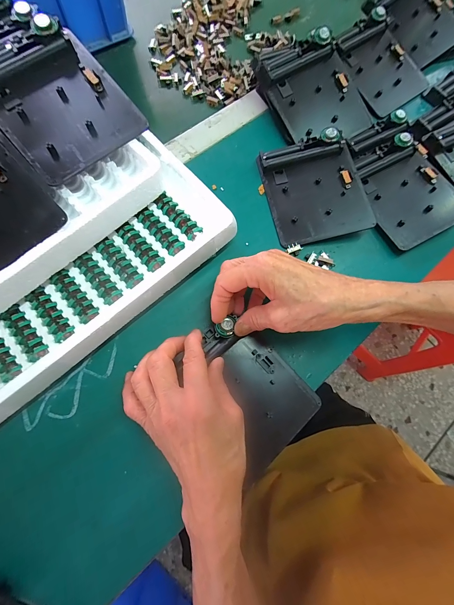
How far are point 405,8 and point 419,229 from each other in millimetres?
394

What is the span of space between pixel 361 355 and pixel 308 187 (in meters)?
0.811

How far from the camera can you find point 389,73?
14.92 inches

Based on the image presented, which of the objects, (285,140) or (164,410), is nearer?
(164,410)

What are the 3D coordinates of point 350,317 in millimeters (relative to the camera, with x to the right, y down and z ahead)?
(92, 11, 193)

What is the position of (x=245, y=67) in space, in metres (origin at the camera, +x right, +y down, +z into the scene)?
(0.026, -0.334, 0.367)

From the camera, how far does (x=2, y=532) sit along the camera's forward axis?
8.55 inches

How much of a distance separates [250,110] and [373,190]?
0.198 metres

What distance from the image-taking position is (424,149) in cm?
34.2

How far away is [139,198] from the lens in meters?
0.244

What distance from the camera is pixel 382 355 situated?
106.6 centimetres

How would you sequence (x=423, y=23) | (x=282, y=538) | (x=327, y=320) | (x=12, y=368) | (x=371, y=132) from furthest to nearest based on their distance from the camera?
(x=423, y=23), (x=371, y=132), (x=282, y=538), (x=12, y=368), (x=327, y=320)

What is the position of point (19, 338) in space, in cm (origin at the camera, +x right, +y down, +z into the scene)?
(-18.2, 3.2, 22.6)

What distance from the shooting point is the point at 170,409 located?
0.653ft

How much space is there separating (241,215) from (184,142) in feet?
0.416

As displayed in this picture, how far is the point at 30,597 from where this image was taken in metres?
0.201

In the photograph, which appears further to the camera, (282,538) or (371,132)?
(371,132)

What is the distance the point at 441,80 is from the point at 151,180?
47.8 cm

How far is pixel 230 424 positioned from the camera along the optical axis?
206 millimetres

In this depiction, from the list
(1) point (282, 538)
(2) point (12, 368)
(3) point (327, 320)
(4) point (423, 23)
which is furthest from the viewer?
(4) point (423, 23)

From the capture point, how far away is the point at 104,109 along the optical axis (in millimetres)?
247

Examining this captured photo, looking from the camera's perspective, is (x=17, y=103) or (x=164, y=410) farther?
(x=17, y=103)

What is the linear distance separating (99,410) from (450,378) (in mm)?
1335
